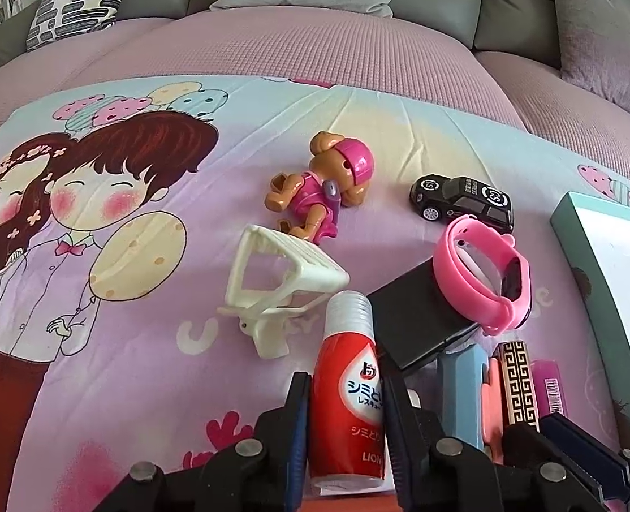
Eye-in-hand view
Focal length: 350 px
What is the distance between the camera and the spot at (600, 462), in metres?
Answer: 0.083 metres
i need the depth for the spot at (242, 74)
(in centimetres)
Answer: 37.0 centimetres
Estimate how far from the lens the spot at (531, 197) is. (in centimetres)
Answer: 24.2 centimetres
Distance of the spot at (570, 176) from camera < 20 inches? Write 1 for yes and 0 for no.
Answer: 1
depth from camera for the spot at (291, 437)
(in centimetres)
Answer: 8.0 centimetres
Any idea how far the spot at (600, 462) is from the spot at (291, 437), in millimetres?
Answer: 123 millimetres
